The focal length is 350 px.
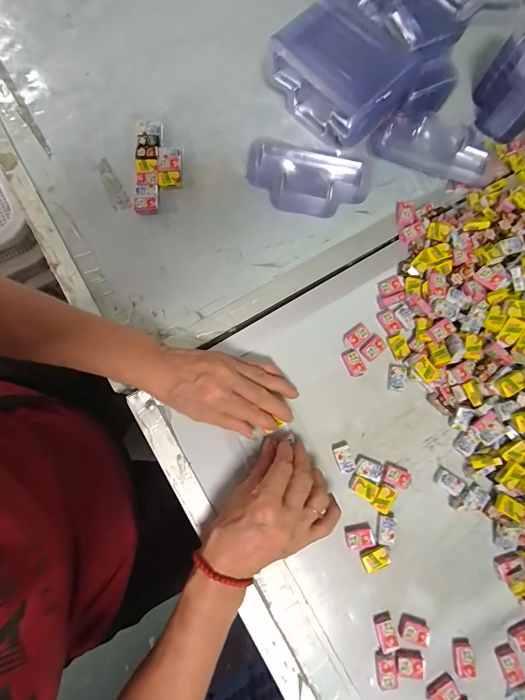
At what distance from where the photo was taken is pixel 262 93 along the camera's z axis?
1.420 feet

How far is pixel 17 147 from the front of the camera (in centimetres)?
41.8

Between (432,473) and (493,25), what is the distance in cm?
58.5

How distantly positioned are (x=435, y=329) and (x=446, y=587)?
25.7cm

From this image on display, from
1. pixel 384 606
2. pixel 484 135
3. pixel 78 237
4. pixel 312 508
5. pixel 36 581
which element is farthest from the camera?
pixel 484 135

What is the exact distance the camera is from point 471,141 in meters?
0.406

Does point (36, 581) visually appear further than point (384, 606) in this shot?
No

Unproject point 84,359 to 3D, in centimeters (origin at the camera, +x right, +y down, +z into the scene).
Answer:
(-15.7, 0.9, 30.8)

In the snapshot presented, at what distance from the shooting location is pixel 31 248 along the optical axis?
522 millimetres

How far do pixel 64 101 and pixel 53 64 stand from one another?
0.050 metres

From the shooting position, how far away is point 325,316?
1.256 ft

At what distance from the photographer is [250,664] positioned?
2.754 feet

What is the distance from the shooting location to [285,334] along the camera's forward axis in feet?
1.249

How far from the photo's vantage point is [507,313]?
0.345 metres

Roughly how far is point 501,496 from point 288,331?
0.271 meters

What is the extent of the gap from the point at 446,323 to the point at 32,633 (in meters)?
0.414

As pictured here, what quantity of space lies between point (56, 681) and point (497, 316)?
0.455 metres

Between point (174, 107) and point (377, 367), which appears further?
point (174, 107)

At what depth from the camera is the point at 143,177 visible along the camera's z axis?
0.404 meters

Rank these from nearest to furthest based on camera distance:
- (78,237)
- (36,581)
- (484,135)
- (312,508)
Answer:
1. (36,581)
2. (312,508)
3. (78,237)
4. (484,135)

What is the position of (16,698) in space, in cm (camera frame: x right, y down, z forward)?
(-13.3, 18.8, 18.9)

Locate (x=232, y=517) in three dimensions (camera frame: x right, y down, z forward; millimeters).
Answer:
(-25, 141, 292)

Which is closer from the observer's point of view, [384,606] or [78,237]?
[384,606]
